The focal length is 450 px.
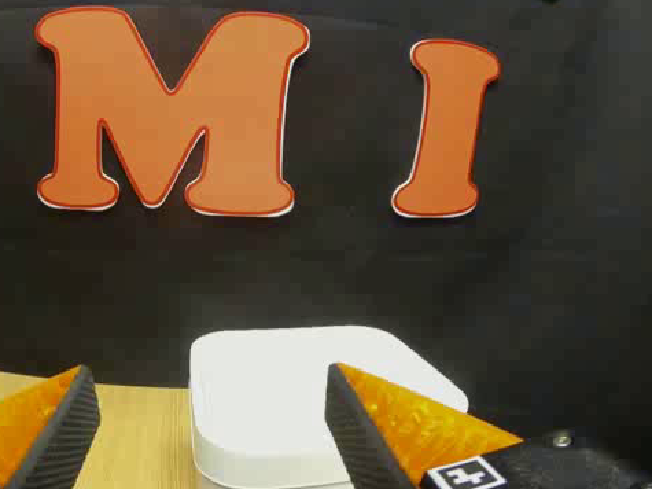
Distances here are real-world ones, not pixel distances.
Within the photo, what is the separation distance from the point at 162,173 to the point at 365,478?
1.656ft

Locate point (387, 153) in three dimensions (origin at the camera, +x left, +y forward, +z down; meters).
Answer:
(-0.092, 0.616, -0.144)

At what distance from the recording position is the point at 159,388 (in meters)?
0.662

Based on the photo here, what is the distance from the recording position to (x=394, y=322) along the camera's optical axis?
2.409ft

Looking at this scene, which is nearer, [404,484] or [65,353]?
[404,484]

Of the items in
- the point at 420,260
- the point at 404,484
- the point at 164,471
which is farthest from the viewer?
the point at 420,260

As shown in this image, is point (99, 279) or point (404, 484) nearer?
point (404, 484)

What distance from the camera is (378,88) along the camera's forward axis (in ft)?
1.897

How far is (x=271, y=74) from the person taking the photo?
0.520 m

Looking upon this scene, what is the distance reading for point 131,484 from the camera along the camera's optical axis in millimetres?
428

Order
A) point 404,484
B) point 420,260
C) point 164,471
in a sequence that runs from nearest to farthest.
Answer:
point 404,484 < point 164,471 < point 420,260

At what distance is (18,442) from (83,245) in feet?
1.710

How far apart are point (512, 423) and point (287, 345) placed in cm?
61.3

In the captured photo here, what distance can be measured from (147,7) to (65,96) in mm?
170

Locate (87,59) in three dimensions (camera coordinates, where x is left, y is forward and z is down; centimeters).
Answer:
(28.6, 43.7, -25.8)

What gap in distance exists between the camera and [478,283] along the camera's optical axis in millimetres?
761

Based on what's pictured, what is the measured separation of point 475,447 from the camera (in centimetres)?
9.9

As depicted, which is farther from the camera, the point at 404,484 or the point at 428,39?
the point at 428,39

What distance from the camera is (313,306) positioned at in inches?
26.52

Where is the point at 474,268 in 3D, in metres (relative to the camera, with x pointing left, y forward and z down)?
(-0.263, 0.745, 0.053)

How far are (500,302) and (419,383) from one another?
50.6 centimetres

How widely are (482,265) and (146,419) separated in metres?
0.612

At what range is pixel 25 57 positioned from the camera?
41.4 centimetres
